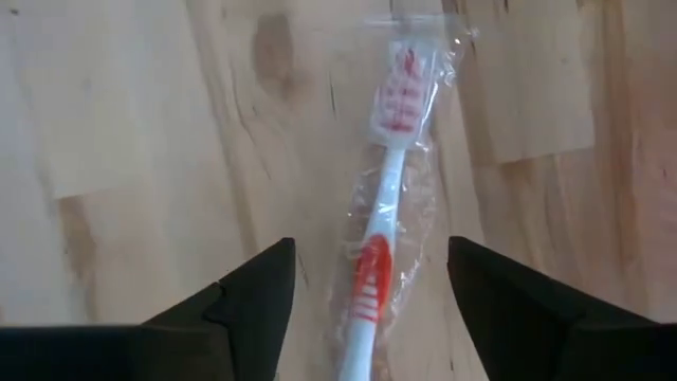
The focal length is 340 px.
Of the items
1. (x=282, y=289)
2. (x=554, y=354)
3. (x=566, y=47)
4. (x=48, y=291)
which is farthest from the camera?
(x=48, y=291)

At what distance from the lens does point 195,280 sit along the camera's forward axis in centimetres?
14.7

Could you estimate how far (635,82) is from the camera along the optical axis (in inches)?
4.69

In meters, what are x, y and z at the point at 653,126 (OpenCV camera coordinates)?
(0.108, -0.023, 0.120)

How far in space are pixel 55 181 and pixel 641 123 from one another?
0.772ft

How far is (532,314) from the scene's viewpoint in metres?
0.066

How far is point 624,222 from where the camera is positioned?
12.3 centimetres

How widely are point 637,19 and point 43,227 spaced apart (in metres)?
0.250

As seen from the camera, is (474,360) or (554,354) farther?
(474,360)

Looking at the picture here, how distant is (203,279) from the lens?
14.7cm

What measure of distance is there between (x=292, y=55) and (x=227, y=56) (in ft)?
0.087

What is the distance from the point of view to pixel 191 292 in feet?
0.486

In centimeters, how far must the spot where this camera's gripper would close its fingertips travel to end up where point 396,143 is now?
4.1

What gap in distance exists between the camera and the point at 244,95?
0.138m

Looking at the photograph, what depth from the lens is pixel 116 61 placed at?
0.143 metres

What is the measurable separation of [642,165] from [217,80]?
0.531ft

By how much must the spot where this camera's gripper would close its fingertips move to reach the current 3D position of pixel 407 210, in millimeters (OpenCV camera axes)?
(13, -11, 21)

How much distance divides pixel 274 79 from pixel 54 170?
10.8 centimetres

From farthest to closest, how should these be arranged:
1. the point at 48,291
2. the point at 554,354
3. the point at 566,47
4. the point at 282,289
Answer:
the point at 48,291
the point at 566,47
the point at 282,289
the point at 554,354

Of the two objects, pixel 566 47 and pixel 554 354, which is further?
pixel 566 47

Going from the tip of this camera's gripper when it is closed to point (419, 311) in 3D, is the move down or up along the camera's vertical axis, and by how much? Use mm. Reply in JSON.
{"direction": "down", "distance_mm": 29}

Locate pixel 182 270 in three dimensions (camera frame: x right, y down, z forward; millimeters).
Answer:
(-70, 34, 148)

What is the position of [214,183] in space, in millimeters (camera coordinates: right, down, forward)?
(-54, -3, 142)

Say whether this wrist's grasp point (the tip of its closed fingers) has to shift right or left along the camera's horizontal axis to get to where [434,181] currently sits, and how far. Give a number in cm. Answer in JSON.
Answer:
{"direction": "right", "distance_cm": 2.3}

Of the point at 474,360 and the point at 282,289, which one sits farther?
the point at 474,360

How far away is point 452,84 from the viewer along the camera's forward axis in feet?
0.417

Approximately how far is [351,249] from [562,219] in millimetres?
79
